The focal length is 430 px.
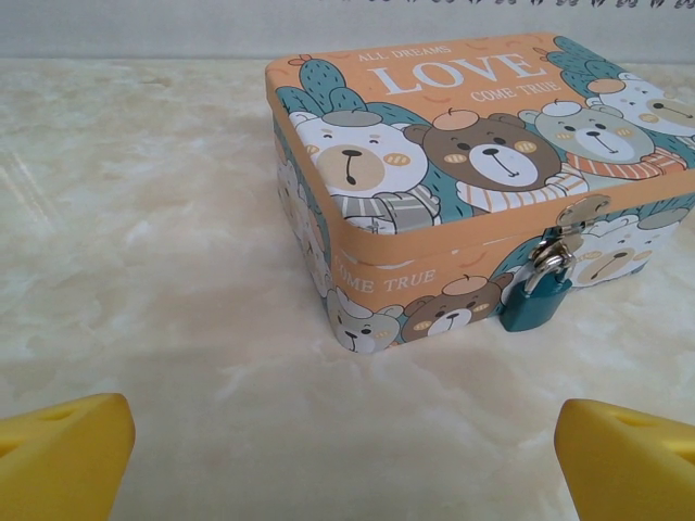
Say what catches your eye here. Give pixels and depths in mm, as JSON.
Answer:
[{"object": "padlock", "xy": [534, 303], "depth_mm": 177}]

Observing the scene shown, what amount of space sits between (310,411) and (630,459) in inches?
4.39

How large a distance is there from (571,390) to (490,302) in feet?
0.15

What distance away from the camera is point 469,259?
0.15m

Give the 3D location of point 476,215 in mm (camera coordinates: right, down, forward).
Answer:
(42, -15, 132)

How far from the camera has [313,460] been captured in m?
0.15

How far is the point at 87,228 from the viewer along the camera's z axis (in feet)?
0.74

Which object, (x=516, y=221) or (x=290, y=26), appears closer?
(x=516, y=221)

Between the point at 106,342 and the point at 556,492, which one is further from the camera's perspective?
the point at 106,342

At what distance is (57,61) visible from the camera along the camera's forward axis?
357 millimetres

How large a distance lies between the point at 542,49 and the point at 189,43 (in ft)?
1.04

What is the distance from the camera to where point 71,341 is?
0.586 feet

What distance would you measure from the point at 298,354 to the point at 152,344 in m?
0.06

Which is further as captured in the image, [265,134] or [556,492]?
[265,134]

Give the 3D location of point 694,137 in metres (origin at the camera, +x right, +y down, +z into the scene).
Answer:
(0.142, -0.051, 0.169)

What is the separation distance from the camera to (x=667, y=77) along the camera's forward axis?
0.38 meters

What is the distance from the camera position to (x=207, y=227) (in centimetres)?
22.8

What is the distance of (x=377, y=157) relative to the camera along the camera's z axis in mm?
149
